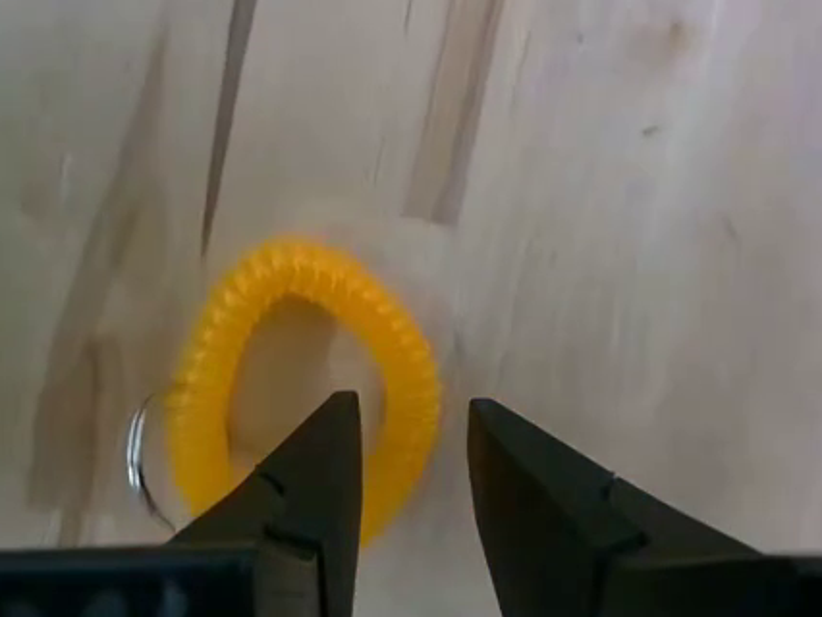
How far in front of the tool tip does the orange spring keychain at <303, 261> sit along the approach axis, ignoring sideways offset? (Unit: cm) 1 centimeter forward.
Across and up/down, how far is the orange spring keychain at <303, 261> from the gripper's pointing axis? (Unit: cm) Move 2 centimeters to the left and 3 centimeters up.
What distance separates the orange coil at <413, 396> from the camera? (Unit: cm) I'd say 11 centimeters.
